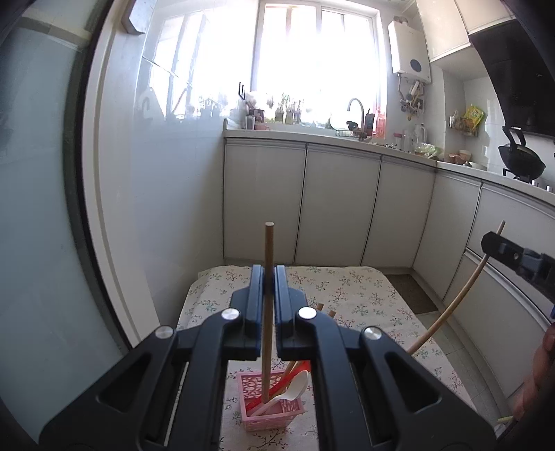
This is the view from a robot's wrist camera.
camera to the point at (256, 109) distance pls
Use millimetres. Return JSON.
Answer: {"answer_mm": 1378}
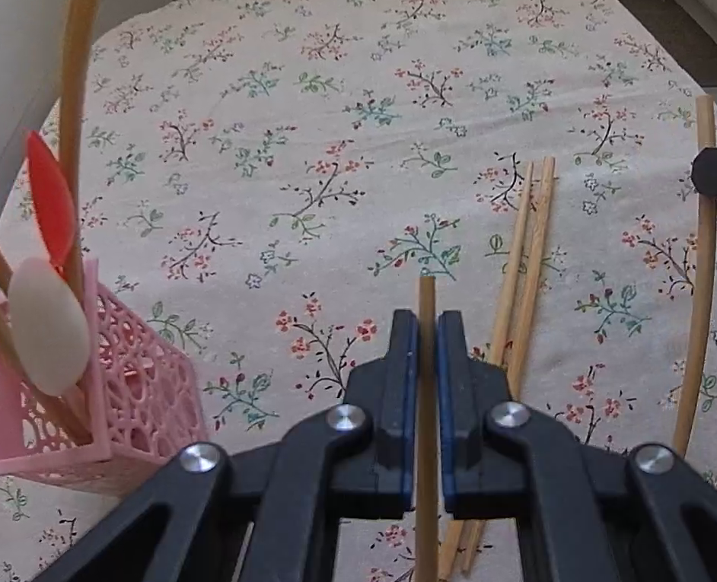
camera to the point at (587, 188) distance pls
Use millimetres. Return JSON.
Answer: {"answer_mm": 253}
